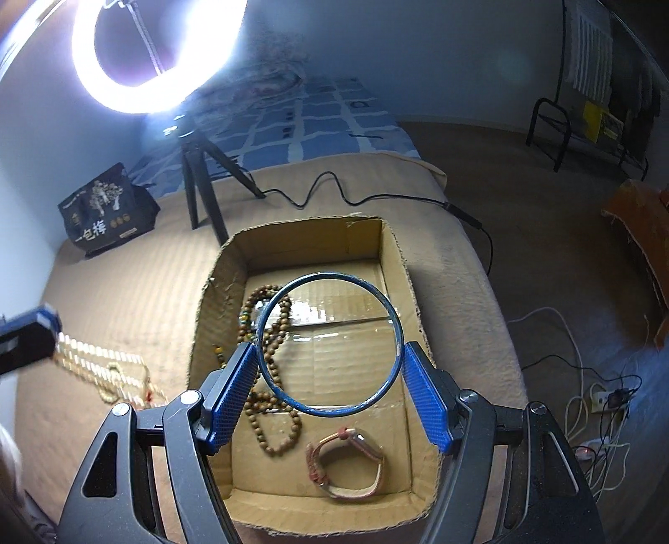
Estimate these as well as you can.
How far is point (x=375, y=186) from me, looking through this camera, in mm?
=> 380 mm
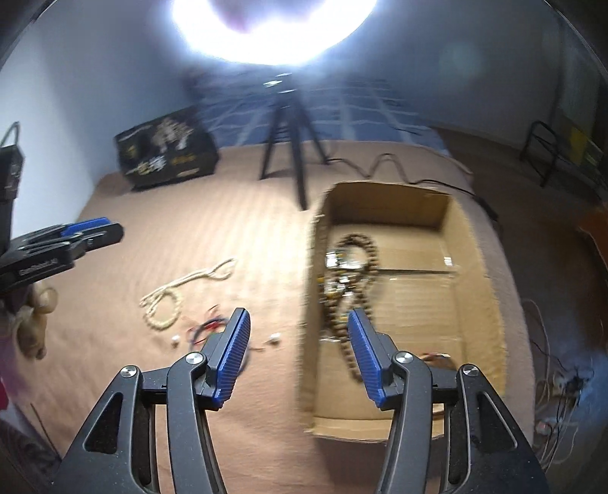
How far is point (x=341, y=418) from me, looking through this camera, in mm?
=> 163 mm
